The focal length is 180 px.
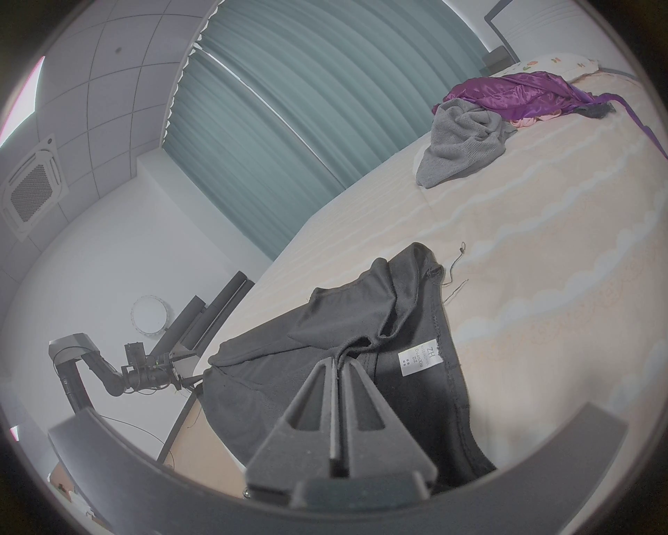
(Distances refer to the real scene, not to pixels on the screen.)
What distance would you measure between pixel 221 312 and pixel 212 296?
0.874ft

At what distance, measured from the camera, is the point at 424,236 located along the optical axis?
0.715ft

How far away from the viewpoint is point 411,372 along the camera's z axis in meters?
0.110

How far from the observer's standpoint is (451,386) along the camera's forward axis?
86mm

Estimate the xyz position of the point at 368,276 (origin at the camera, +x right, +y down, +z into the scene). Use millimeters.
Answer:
(42, 10, 213)

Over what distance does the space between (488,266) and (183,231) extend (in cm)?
279.6

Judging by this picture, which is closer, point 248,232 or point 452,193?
point 452,193

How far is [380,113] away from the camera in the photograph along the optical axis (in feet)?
3.668

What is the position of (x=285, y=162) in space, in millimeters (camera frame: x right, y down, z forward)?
(-497, -1071, 1650)

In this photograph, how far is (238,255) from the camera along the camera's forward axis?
94.00 inches

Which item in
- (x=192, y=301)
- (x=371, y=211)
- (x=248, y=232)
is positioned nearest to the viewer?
(x=371, y=211)

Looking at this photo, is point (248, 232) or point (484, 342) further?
point (248, 232)

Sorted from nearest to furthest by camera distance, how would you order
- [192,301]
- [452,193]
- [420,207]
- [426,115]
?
[452,193]
[420,207]
[426,115]
[192,301]

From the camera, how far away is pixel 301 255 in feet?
2.170

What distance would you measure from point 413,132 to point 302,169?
107.2cm

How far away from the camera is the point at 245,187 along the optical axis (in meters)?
1.982

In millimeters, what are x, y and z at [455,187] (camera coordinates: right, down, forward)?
(194, -128, 240)

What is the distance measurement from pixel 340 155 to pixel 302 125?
448mm

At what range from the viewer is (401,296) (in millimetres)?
166

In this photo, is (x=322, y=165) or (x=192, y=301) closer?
(x=322, y=165)

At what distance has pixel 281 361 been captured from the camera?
0.738 feet

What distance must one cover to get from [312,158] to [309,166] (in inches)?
3.56

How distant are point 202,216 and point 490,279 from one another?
2844mm
